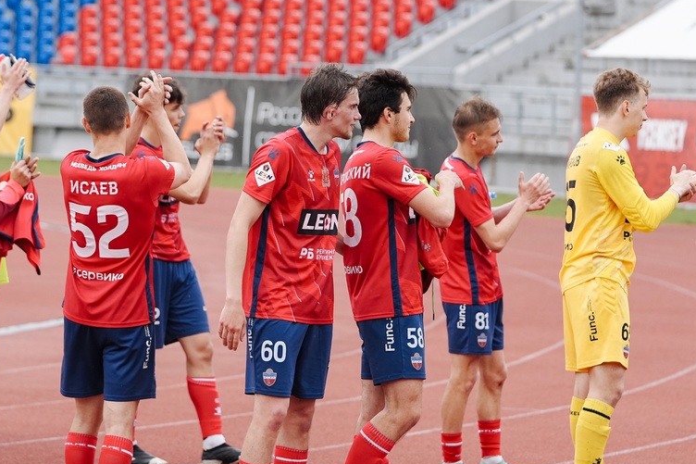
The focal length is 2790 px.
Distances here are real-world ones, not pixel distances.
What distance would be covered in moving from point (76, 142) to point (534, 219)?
16.5m

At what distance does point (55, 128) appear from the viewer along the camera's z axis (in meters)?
62.9

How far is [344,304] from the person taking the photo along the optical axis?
101ft

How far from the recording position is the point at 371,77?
43.4ft

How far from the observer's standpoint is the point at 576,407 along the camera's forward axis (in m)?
14.9

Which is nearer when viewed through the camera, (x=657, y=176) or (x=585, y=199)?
(x=585, y=199)

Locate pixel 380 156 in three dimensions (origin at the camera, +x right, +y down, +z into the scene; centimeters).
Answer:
(15, -35, 1289)

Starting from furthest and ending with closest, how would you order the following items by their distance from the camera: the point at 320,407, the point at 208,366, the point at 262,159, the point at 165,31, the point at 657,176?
the point at 165,31
the point at 657,176
the point at 320,407
the point at 208,366
the point at 262,159

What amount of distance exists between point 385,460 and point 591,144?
226 centimetres

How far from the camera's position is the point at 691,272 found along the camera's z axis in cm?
3655

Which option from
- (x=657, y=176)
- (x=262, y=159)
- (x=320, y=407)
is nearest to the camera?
(x=262, y=159)

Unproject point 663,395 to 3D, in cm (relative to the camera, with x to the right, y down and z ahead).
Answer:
(246, 128, 2190)

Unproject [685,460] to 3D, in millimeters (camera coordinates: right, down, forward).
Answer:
(2114, 1433, 17583)

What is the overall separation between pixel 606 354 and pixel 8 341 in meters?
11.8

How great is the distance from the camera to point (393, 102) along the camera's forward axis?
13118mm

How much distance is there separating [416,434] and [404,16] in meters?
45.5

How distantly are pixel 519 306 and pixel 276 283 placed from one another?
18695 mm

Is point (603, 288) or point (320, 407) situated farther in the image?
point (320, 407)

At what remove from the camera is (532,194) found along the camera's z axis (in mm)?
14342

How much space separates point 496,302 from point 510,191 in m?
36.8

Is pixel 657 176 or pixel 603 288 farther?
pixel 657 176

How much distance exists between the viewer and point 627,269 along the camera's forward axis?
14568mm

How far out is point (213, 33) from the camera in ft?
224
